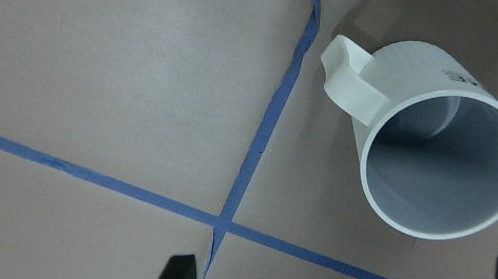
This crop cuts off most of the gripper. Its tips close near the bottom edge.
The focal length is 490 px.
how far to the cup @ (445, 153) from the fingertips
Roughly 0.174 meters

